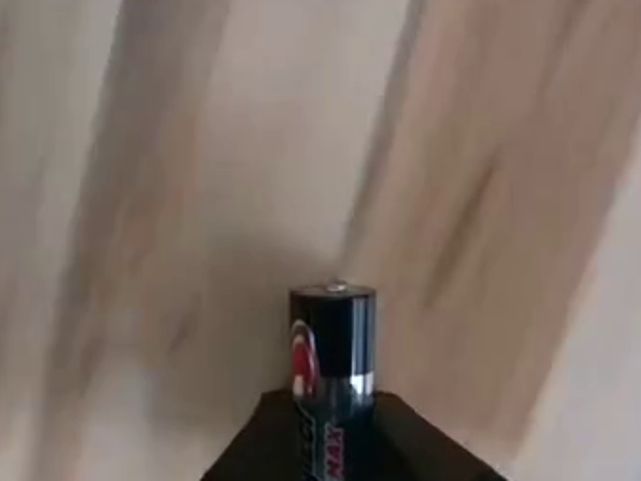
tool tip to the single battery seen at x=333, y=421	1.7 cm.
